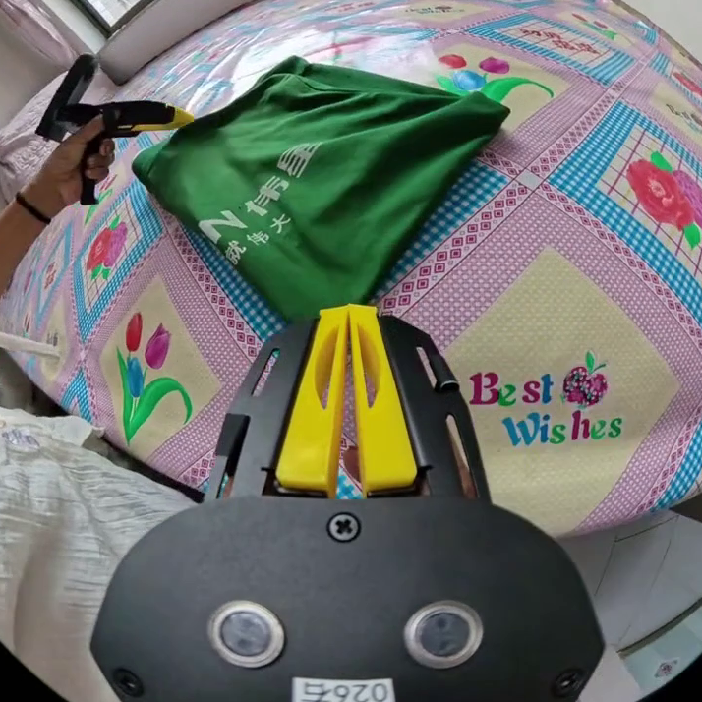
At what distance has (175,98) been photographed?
0.418 meters

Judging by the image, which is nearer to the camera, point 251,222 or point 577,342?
point 577,342

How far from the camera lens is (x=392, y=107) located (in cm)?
22.9

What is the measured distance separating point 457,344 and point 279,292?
0.155 meters

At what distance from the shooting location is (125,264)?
0.325 meters

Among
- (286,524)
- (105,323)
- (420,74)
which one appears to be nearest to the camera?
(286,524)

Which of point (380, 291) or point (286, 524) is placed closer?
point (286, 524)

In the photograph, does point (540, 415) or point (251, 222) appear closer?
point (540, 415)

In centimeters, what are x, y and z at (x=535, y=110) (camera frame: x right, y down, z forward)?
(22.2, -27.4, 19.8)

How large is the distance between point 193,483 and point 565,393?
1.179 ft

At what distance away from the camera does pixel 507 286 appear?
7.68 inches

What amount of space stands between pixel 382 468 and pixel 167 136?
0.663 meters

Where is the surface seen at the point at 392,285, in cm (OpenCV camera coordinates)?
(3.4, -5.3, 21.9)

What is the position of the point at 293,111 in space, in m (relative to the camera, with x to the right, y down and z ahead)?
(-0.077, -0.311, 0.270)

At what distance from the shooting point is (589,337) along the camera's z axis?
0.175 metres

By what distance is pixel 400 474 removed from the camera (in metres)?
0.065

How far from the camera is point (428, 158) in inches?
8.62

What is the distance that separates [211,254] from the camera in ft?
0.901

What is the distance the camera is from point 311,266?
232 mm

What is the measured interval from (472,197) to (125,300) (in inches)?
17.87

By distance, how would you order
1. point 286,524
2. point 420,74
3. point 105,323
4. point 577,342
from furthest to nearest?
point 105,323 > point 420,74 > point 577,342 > point 286,524

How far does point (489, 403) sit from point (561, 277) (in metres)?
0.121

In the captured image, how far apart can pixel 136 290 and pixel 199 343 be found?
0.163 meters
